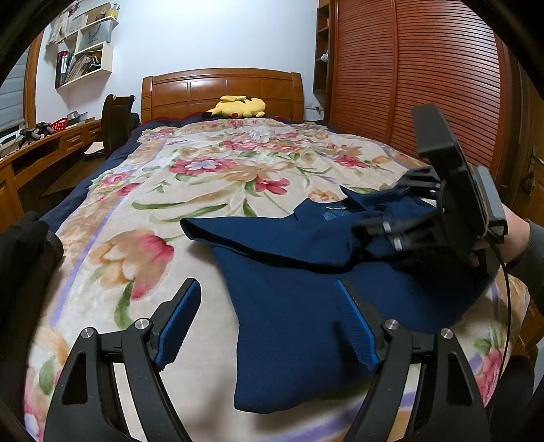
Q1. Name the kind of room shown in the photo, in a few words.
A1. A bedroom

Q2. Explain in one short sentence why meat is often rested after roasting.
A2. Resting helps the meat keep its juices when it is cut.

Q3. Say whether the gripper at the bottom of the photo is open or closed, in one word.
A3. Open

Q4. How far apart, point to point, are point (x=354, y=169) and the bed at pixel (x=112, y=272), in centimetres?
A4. 69 cm.

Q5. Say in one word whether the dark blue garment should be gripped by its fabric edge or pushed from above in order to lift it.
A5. Gripped

